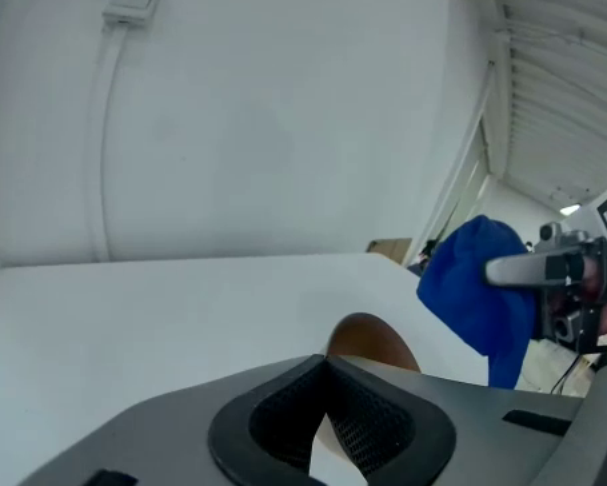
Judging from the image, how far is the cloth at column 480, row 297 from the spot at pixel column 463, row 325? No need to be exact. The distance of the cloth at column 480, row 297 from the spot at pixel column 463, row 325 is about 3 cm.
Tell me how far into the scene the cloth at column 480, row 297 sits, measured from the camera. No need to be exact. The scene depth at the cloth at column 480, row 297 is 14 cm.
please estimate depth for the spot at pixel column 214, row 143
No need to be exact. In camera coordinates, the spot at pixel column 214, row 143 has a depth of 42 cm.
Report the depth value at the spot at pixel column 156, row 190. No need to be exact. The spot at pixel column 156, row 190 has a depth from the camera of 39 cm.
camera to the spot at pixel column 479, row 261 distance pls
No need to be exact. Looking through the camera, the spot at pixel column 479, row 261 is about 14 cm away.
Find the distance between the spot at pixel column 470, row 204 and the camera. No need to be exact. Measured from the camera, the spot at pixel column 470, row 204 is 336 cm away.
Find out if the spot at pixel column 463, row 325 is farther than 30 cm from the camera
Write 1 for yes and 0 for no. 0
